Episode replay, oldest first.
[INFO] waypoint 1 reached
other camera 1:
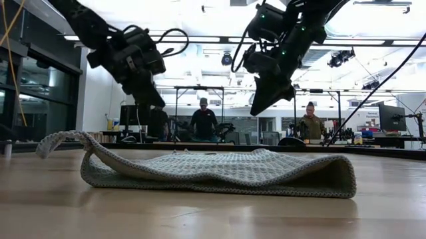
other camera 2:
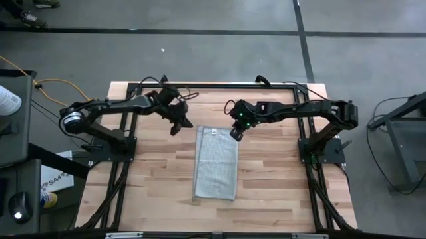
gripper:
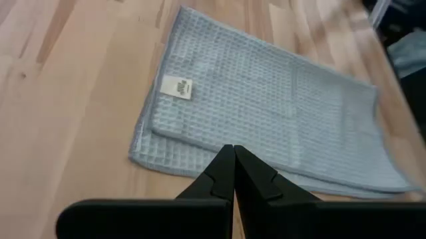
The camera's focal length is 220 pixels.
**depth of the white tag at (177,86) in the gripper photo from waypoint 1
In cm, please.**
The depth is 23.3 centimeters.

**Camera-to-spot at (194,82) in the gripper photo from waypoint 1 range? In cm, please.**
Looks like 24.5 centimeters.

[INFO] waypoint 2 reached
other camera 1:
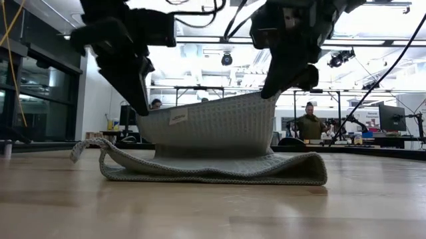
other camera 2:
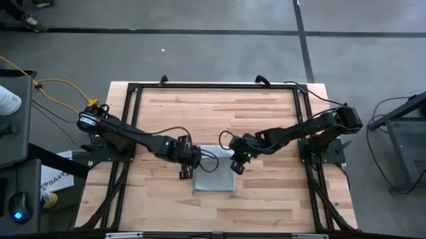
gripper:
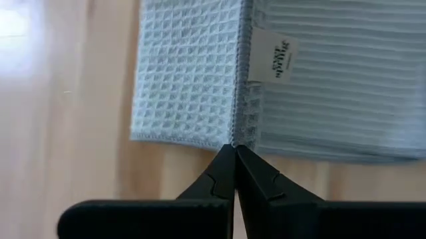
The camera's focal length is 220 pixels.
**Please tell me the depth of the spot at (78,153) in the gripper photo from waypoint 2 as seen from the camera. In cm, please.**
The depth is 19.7 centimeters.

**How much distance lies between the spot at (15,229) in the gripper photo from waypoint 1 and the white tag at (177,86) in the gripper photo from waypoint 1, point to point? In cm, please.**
About 16.9 centimeters.

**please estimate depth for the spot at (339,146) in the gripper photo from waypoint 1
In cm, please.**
Looks like 28.9 centimeters.

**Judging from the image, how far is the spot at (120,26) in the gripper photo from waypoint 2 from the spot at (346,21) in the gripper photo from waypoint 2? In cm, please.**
Somewhere around 19.5 centimeters.

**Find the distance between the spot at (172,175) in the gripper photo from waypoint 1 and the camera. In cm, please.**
Somewhere near 19.1 centimeters.

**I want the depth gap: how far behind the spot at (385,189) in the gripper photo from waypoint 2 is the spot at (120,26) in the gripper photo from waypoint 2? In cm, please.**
It's 3.0 centimeters farther away.

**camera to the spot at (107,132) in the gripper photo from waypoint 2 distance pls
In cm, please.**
That's 19.5 centimeters.

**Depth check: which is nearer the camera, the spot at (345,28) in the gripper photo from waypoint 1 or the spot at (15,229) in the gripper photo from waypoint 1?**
The spot at (15,229) in the gripper photo from waypoint 1.

